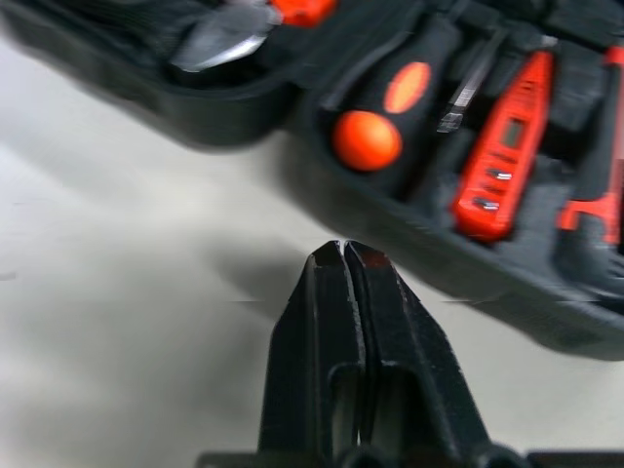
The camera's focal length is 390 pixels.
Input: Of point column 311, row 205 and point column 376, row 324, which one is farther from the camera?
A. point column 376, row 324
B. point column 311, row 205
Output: B
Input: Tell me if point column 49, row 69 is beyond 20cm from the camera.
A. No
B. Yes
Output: A
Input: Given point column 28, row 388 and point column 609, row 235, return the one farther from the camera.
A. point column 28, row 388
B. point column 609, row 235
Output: B
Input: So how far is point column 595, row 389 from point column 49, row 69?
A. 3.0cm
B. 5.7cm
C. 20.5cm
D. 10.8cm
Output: C
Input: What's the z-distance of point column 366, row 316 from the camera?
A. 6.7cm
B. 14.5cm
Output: A
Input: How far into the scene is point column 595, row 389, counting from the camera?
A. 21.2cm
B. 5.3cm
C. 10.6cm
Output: C
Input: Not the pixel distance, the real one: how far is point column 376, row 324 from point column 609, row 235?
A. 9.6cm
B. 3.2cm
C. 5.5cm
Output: A
